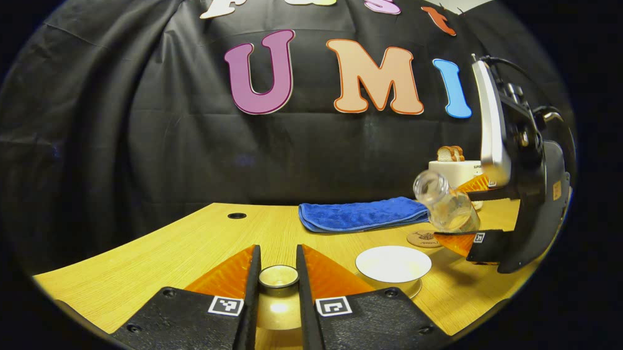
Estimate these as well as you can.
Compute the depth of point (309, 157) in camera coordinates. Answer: About 0.642 m.
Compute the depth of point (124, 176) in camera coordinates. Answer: About 0.408 m.
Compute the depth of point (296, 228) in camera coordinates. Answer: About 0.453 m.
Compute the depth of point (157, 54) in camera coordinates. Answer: About 0.420 m.
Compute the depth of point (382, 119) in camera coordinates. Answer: About 0.611 m.
